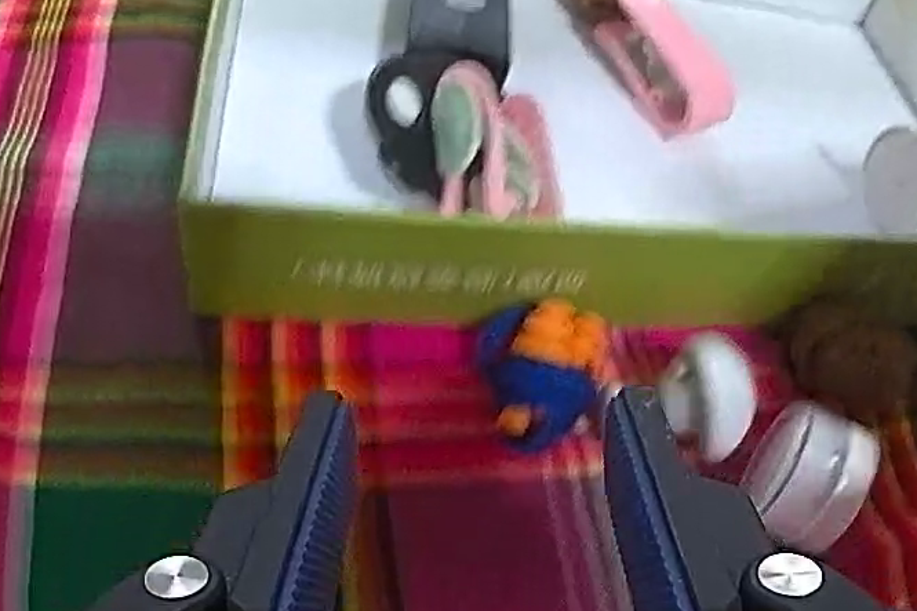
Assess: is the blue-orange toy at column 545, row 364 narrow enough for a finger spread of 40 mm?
Yes

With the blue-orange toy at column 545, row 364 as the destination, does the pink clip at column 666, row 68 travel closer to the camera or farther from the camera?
Closer

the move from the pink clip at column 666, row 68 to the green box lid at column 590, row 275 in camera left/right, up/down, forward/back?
Left: 30 mm, down: 52 mm, back: 63 mm

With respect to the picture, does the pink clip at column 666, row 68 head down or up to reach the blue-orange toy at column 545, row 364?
Down

